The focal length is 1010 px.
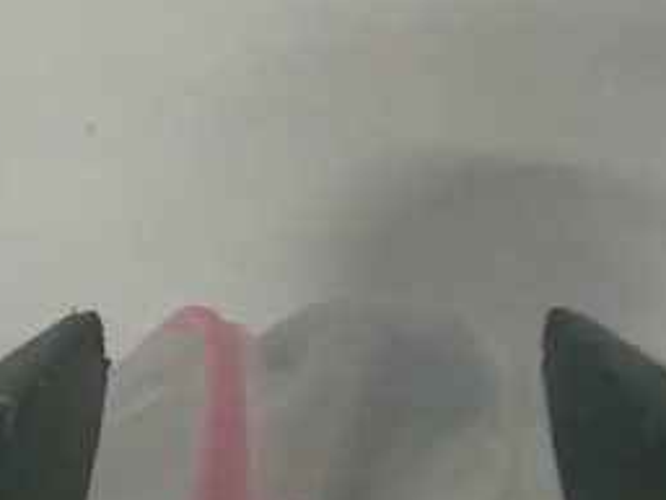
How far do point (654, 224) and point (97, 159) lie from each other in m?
0.279

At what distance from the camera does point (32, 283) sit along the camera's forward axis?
54.7 centimetres

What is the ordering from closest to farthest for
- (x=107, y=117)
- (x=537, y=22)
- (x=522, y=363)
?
(x=537, y=22) < (x=522, y=363) < (x=107, y=117)

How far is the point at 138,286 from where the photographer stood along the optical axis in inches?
18.79

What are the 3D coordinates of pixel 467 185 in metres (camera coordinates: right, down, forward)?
(0.044, -0.021, 0.331)

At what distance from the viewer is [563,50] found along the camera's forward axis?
11.63 inches

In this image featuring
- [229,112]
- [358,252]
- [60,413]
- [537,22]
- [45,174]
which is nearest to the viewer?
[60,413]

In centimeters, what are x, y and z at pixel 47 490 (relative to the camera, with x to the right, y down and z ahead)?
(-3.3, 2.8, 11.7)

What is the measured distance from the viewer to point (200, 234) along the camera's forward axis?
0.435 m

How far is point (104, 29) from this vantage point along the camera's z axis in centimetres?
44.7

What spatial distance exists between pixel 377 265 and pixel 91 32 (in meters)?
0.185

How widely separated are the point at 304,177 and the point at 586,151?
12.1cm

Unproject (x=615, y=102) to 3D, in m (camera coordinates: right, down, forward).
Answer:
(0.081, -0.042, 0.289)

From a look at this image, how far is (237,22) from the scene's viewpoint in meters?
0.388

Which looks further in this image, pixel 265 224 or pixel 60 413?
pixel 265 224

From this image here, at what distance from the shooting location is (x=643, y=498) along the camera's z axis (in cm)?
10.2

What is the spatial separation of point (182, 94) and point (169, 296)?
9.6 cm

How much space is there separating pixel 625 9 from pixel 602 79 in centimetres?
2.1

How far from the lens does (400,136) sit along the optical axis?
34.6 cm

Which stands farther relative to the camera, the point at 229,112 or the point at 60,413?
the point at 229,112

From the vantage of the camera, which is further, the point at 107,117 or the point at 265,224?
the point at 107,117

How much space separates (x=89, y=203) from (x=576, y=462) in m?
0.392

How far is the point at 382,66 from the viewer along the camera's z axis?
0.344 m
